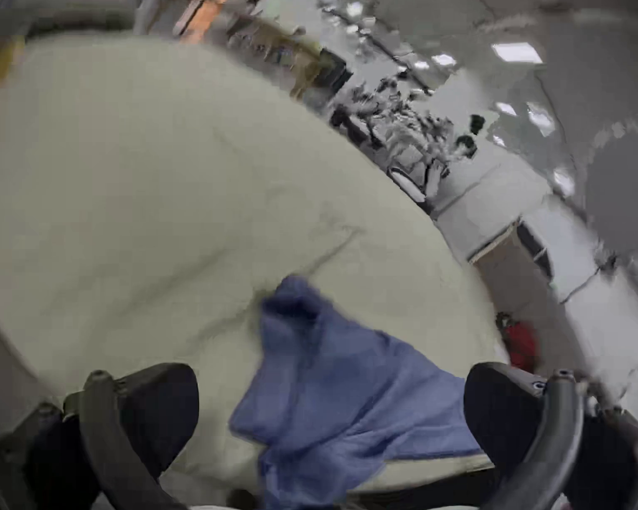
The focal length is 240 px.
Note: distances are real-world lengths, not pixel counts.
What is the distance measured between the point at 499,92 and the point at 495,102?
341mm

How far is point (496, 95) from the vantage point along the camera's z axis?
12.648 ft

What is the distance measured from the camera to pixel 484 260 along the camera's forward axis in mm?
1275

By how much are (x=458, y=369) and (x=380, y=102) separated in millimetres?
3862

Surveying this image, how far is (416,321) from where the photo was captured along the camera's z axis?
344mm

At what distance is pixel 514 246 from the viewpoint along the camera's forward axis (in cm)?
112.1

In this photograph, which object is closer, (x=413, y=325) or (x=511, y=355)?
(x=413, y=325)

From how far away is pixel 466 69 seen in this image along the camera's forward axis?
3.778 meters

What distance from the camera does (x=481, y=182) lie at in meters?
2.905

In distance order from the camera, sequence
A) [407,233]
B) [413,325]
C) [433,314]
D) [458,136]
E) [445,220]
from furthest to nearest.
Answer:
1. [445,220]
2. [458,136]
3. [407,233]
4. [433,314]
5. [413,325]

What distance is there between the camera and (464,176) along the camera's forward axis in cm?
327.0

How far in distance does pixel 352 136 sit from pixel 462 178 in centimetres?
195.3

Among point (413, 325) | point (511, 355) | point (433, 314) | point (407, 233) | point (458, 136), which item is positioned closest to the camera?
point (413, 325)

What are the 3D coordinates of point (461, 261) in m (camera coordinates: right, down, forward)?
(0.725, 0.035, 1.069)

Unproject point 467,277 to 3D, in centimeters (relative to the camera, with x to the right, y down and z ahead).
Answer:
(66.7, 10.7, 93.0)

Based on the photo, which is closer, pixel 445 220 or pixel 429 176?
pixel 429 176

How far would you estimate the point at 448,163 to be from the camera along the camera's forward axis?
2.249 metres

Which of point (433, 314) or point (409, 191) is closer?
point (433, 314)

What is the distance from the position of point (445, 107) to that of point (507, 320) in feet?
18.728

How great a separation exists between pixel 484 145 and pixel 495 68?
3032mm

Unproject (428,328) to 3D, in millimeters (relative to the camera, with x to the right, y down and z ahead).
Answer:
(185, 126, 363)

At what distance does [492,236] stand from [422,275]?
2.768 m

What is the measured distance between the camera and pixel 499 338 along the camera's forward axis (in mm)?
829
